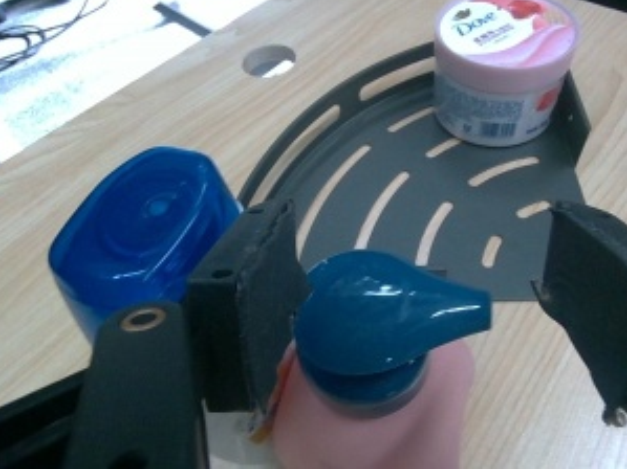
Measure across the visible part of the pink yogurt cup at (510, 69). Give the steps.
True size ≈ 8.6 cm
Edge pixels: (437, 69), (569, 69)
Apparent size = 569 - 437 = 132 px
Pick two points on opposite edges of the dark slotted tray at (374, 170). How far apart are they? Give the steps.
True size ≈ 20.8 cm
Edge pixels: (277, 140), (580, 193)
Apparent size = √((580 - 277)² + (193 - 140)²) = 308 px
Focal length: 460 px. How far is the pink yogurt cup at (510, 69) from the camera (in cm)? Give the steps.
Distance = focal length × true size / apparent size = 460 × 8.6 / 132 = 30.0 cm
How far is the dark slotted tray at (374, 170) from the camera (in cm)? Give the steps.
Distance = focal length × true size / apparent size = 460 × 20.8 / 308 = 31.1 cm
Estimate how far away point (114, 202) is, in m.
0.110
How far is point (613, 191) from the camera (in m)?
0.308
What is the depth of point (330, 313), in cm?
10.0
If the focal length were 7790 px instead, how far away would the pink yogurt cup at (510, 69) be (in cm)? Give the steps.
Distance = focal length × true size / apparent size = 7790 × 8.6 / 132 = 507.5 cm
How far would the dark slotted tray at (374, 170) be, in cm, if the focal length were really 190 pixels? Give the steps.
Distance = focal length × true size / apparent size = 190 × 20.8 / 308 = 12.8 cm
